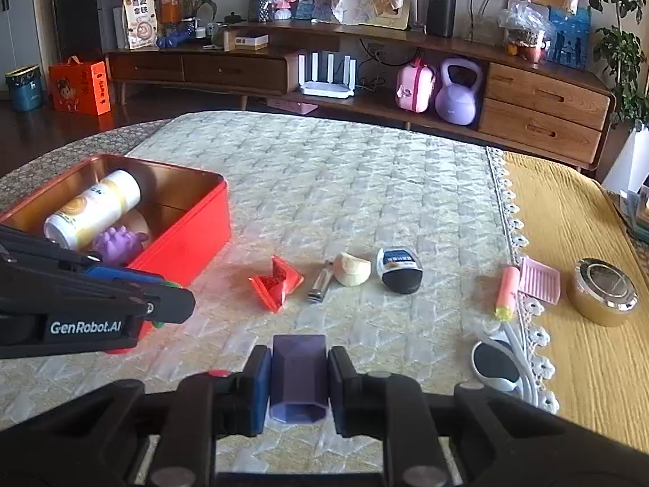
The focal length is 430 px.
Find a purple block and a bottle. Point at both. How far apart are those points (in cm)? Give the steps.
Purple block: pixel (298, 399), depth ≈ 11.8 cm
Bottle: pixel (104, 202), depth ≈ 38.3 cm
Gap in the image plane ≈ 21.2 cm
Depth gap = 38.3 - 11.8 = 26.5 cm
Distance = √(gap in the image plane² + depth gap²) = √(21.2² + 26.5²) = 33.9 cm
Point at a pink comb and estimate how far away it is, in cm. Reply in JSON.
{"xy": [539, 279], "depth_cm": 36.2}
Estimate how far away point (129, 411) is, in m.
0.077
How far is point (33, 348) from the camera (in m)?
0.107
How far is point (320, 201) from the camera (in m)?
0.470
